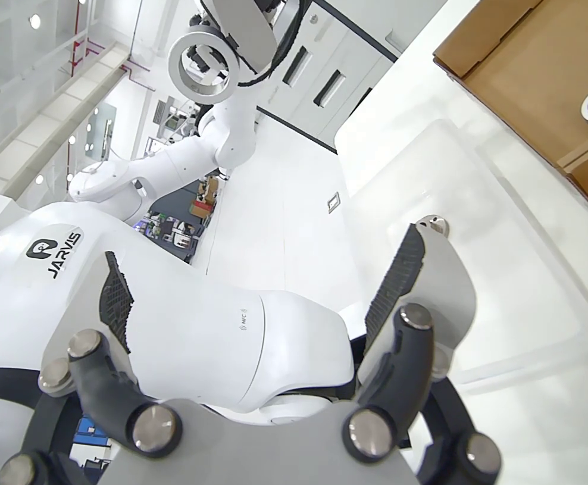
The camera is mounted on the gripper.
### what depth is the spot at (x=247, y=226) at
~360.2 cm.

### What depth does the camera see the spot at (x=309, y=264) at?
~216.9 cm.

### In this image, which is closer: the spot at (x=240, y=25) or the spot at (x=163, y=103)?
The spot at (x=240, y=25).

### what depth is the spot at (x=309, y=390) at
~50.7 cm.

